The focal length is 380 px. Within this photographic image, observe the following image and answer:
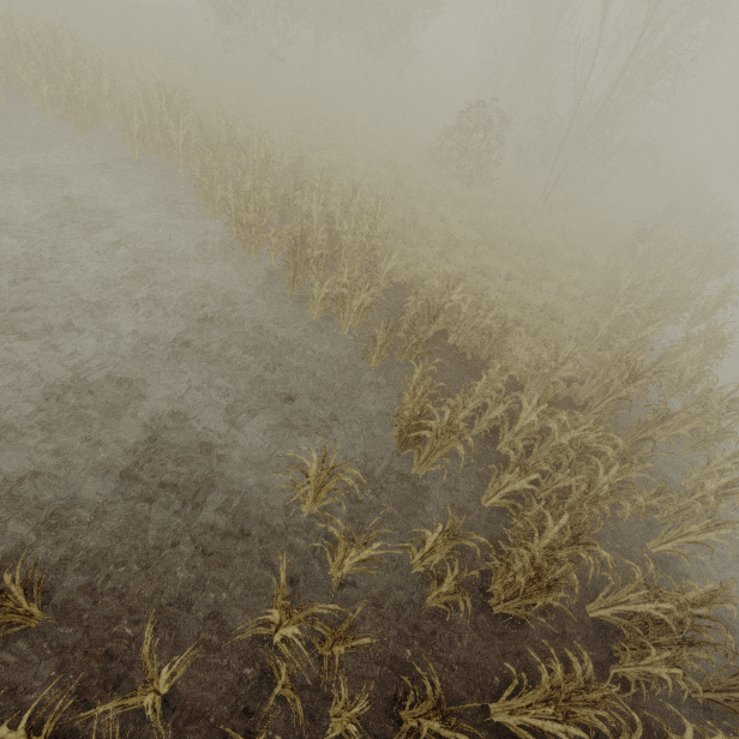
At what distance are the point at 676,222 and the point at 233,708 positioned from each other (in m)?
25.0

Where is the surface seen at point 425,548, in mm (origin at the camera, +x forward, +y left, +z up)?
(5318, -761, -2475)

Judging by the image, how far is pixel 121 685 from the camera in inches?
161

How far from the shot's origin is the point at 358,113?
19.2 metres

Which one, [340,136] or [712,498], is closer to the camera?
[712,498]

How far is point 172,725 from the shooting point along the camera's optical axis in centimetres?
401

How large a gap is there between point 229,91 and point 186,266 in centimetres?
1220

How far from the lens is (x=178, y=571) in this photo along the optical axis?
4915 mm

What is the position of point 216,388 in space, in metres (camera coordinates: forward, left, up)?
(6.90, 2.78, -0.34)

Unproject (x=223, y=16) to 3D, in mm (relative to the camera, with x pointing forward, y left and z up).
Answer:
(16270, 6260, 15112)

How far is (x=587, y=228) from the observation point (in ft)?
55.1

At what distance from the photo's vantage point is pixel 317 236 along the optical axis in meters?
8.58

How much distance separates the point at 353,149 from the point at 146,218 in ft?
32.2

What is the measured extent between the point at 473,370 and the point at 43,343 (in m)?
8.51

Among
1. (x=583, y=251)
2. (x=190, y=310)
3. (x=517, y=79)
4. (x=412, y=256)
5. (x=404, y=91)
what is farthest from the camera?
(x=404, y=91)

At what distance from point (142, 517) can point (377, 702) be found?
380 cm

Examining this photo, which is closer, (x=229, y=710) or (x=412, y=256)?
(x=229, y=710)

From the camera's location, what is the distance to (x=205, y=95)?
14.6 metres

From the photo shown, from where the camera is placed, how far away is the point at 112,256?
8.39 meters

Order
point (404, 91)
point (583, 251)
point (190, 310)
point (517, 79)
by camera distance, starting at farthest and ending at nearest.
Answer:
point (404, 91) > point (517, 79) > point (583, 251) > point (190, 310)

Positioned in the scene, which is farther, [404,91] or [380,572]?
[404,91]

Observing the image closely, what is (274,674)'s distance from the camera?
4512mm
